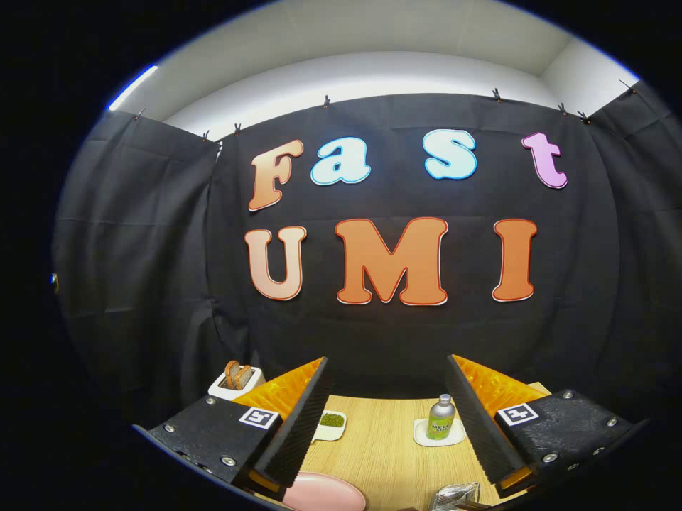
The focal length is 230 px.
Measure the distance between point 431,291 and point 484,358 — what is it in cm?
35.4

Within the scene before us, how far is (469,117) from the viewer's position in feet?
2.088

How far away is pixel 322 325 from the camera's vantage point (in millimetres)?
821

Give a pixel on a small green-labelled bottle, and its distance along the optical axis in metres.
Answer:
(441, 419), 0.357 metres

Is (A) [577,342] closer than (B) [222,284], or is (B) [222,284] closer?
(A) [577,342]

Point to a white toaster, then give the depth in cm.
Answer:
(235, 383), 49.8 cm

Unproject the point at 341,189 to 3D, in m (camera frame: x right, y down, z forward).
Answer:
(-0.006, -0.266, 0.790)

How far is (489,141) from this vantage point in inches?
24.17

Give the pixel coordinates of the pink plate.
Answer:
[326,493]

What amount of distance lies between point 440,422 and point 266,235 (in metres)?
0.906

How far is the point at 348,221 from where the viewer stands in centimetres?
77.4

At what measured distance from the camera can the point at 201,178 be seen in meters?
0.980

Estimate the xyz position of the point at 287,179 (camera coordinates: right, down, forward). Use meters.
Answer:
(-0.225, -0.345, 0.870)

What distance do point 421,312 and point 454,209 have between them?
0.399 m

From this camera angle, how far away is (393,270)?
2.374 feet

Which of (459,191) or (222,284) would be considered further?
(222,284)

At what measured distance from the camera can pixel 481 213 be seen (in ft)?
2.068

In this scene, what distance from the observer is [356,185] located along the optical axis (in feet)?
2.530

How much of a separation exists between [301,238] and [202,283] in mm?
586

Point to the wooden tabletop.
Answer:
(386, 454)

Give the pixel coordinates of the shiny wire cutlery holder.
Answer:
(455, 495)
